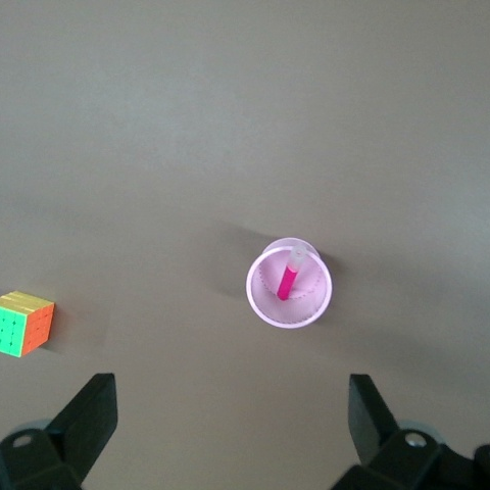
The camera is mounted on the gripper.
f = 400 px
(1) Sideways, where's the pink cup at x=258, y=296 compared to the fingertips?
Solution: Right by 1.1 cm.
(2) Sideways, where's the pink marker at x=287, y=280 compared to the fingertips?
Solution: Right by 4.3 cm.
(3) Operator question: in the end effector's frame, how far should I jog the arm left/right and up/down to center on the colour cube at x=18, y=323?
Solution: Left by 29.3 cm; down by 6.0 cm.
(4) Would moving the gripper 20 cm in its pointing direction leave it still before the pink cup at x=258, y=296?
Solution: Yep.
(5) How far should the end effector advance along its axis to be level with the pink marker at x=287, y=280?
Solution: Around 28.9 cm.
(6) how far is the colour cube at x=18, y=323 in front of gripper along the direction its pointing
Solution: Around 32.8 cm.
